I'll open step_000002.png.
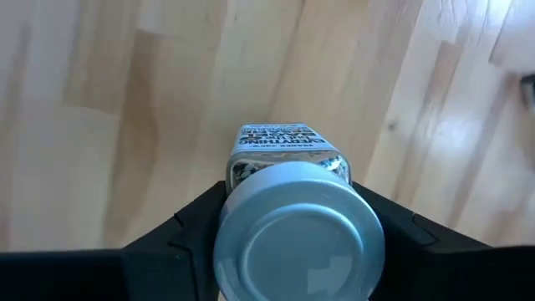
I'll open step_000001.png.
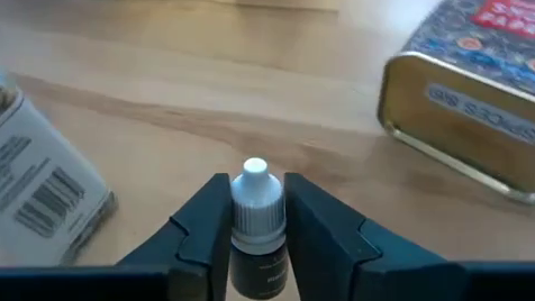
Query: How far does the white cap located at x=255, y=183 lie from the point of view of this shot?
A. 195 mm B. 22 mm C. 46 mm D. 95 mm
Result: D
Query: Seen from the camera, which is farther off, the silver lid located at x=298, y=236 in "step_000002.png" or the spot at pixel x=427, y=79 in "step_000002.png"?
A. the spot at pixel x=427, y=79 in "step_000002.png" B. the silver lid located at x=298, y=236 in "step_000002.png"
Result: A
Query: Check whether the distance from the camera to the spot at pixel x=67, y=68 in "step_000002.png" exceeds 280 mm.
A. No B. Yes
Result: A
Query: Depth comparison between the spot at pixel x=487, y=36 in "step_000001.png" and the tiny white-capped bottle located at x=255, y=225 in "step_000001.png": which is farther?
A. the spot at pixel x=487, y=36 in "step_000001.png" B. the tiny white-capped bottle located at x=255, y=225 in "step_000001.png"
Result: A
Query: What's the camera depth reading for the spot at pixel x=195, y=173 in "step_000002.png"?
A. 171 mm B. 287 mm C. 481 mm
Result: A
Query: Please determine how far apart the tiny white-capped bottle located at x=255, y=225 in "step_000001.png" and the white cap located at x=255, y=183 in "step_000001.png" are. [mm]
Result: 11 mm
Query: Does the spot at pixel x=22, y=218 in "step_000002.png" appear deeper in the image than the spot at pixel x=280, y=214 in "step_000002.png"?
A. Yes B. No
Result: A
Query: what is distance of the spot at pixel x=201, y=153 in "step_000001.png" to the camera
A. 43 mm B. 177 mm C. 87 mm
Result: B
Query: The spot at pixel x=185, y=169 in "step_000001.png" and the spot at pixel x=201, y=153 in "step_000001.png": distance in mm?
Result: 11 mm
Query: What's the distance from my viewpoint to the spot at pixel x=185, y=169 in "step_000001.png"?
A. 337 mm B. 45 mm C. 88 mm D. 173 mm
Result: D
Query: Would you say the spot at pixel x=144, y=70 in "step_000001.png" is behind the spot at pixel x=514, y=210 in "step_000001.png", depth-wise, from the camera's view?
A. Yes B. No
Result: A
